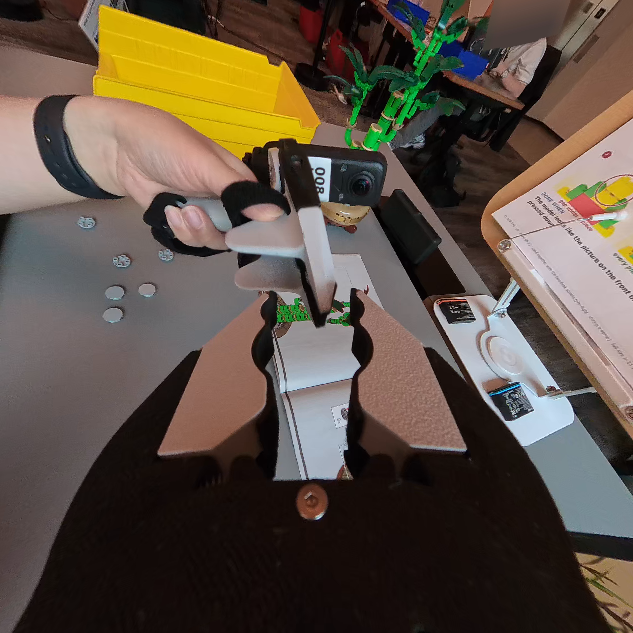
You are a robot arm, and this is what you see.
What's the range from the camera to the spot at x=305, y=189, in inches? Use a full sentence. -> The spot at x=305, y=189 is at a depth of 6.3 in.
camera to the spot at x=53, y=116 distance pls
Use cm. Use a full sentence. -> Measured from the camera, the spot at x=53, y=116 is 16.9 cm away.
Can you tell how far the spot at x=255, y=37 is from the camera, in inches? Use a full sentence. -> In camera coordinates, the spot at x=255, y=37 has a depth of 114.5 in.
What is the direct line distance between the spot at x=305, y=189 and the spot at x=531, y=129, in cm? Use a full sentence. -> The 3D distance between the spot at x=305, y=189 and the spot at x=531, y=129 comes to 695.6 cm.
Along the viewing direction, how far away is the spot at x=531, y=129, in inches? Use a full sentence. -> From where the picture was taken, the spot at x=531, y=129 is about 190.5 in away.
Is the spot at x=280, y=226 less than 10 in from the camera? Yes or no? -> Yes
